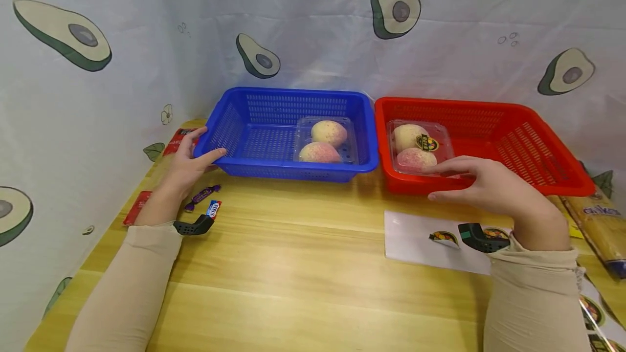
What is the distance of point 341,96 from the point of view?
556 millimetres

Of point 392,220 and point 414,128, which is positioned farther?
point 414,128

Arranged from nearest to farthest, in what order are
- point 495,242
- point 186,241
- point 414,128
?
point 495,242 → point 186,241 → point 414,128

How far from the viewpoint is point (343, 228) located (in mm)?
446

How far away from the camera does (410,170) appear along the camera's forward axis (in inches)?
17.68

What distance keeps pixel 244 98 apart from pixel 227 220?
0.339m

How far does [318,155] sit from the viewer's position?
46.0 centimetres

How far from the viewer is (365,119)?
1.631ft

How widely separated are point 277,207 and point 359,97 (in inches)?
13.35

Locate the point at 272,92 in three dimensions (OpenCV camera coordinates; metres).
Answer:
(-0.078, -0.231, 0.572)

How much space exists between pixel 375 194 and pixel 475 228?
0.195 m

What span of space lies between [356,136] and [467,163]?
225 millimetres

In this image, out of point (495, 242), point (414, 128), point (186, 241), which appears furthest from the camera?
point (414, 128)

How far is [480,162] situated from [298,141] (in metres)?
0.327

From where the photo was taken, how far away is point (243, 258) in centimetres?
41.3

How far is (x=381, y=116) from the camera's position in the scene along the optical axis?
49.1 cm

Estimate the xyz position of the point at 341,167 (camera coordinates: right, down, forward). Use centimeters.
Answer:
(7.0, -1.6, 41.8)

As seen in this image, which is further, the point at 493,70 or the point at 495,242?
the point at 493,70

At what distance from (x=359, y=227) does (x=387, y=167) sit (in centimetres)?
14.0

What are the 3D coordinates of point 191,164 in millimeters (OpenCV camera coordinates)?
(-196, -22, 397)

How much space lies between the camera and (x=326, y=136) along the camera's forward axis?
1.669 feet

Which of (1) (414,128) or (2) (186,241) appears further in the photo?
(1) (414,128)

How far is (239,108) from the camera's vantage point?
58.4 centimetres
